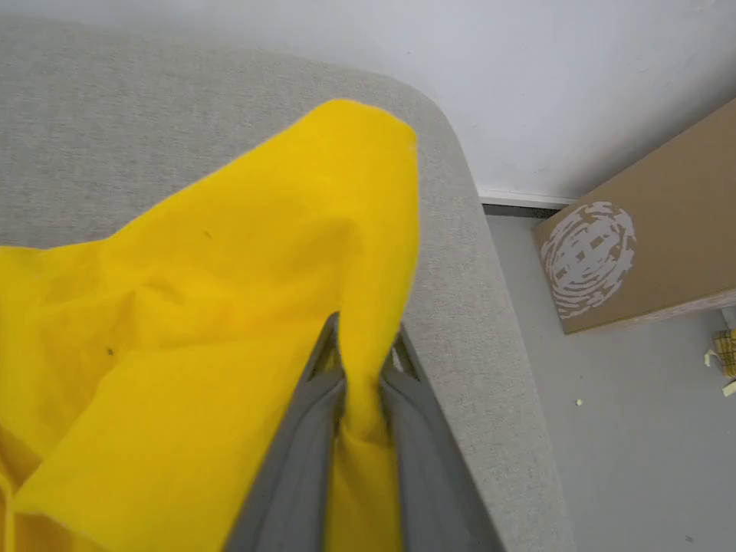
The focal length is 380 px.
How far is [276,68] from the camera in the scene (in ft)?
1.002

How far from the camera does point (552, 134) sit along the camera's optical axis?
1.922 ft

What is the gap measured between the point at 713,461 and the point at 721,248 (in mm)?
476

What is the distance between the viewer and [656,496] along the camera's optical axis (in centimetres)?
63.1

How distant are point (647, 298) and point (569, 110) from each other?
1.019 ft

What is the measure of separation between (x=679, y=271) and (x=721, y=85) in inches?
10.59

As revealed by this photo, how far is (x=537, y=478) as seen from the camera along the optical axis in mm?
238

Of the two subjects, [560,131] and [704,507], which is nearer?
[560,131]

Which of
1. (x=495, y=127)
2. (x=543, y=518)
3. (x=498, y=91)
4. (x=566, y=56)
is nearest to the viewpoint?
(x=543, y=518)

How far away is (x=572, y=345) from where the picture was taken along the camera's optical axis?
2.300ft

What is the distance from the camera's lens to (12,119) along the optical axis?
0.203 metres

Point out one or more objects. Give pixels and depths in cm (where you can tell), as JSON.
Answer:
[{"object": "long brown cardboard box", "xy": [703, 223], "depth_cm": 50.9}, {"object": "garment", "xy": [183, 330]}]

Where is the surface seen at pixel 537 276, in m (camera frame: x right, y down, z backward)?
(0.332, 0.001, -0.744)

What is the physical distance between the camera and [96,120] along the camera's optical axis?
0.221 m

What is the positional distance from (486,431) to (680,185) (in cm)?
53.0

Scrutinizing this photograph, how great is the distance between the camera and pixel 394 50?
0.421 m

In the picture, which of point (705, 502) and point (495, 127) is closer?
point (495, 127)

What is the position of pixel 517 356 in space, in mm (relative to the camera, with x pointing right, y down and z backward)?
(105, 57, -269)
